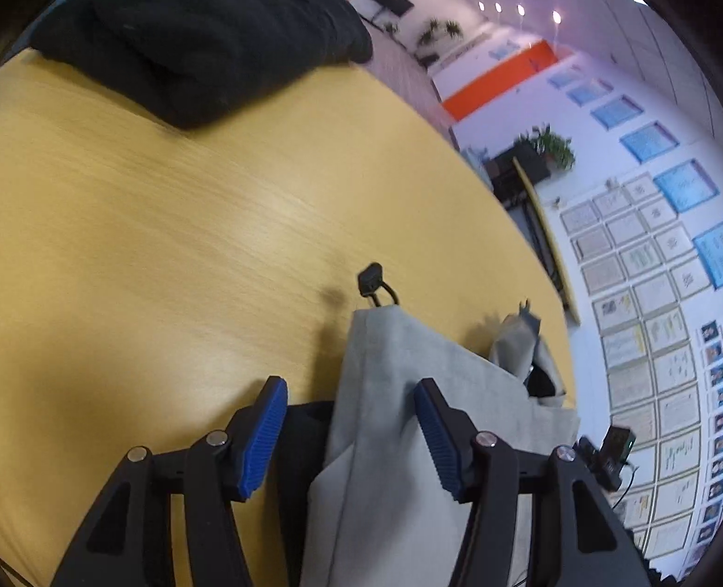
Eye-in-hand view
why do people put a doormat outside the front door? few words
to wipe dirt off shoes
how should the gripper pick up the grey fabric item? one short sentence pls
Pinch a fold of the fabric firmly and lift slowly so it doesn't slip or snag.
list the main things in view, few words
table, grey fabric item, black folded cloth, gripper fingers, plants, framed papers on wall
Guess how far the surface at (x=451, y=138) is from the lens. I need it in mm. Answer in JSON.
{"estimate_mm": 3326}
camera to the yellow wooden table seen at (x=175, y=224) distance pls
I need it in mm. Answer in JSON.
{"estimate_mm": 135}
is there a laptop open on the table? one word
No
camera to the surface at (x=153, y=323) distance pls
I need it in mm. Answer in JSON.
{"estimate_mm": 112}
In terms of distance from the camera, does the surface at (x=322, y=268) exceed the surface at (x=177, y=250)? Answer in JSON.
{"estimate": true}
